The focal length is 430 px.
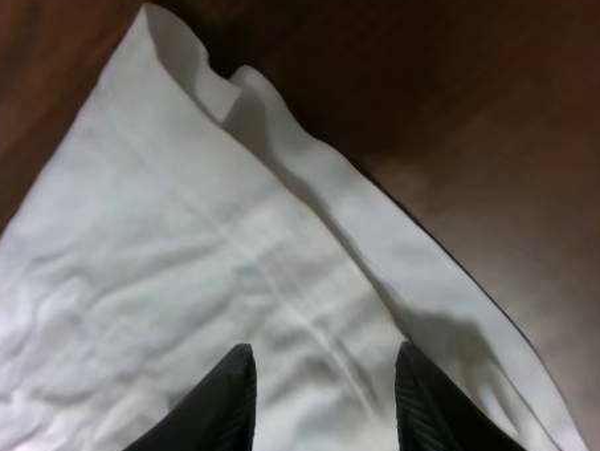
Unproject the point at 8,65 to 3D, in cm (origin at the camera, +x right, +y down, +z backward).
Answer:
(-9.2, -5.1, -14.0)

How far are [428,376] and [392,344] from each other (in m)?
0.069

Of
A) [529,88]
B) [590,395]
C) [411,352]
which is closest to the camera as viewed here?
[411,352]

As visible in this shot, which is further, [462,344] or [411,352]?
[462,344]

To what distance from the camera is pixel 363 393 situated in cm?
15.3

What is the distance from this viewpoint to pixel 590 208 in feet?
0.376

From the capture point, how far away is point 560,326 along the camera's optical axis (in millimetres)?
128

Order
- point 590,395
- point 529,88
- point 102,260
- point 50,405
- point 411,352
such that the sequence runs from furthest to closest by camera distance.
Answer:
1. point 50,405
2. point 102,260
3. point 590,395
4. point 529,88
5. point 411,352

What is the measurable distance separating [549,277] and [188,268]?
116 mm

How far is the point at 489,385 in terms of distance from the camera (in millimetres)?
141

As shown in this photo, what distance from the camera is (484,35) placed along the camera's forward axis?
0.107 meters

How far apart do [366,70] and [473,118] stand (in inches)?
1.26

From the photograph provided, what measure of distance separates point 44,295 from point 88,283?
0.022 metres

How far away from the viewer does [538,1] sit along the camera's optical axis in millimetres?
101

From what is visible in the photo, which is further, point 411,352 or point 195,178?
point 195,178

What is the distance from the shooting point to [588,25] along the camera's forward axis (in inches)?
3.95

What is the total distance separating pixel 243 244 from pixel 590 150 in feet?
0.345

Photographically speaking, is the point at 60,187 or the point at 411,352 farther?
the point at 60,187

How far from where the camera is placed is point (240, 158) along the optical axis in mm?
133

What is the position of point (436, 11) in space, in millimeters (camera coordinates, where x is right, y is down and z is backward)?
(35, -55, -107)

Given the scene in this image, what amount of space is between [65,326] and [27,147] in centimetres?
7.1

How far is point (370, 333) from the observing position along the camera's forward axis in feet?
0.472

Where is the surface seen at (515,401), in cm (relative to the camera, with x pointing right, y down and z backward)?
(7.3, 5.9, -14.0)
